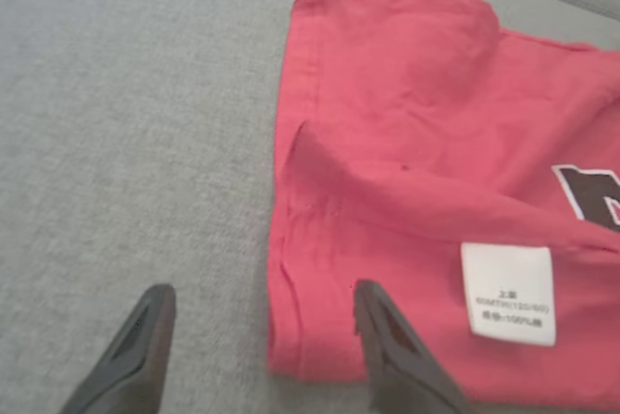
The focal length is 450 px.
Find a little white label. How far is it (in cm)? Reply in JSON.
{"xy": [507, 269], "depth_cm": 13.8}
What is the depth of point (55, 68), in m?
0.184
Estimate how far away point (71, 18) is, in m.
0.207
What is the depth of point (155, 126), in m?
0.173
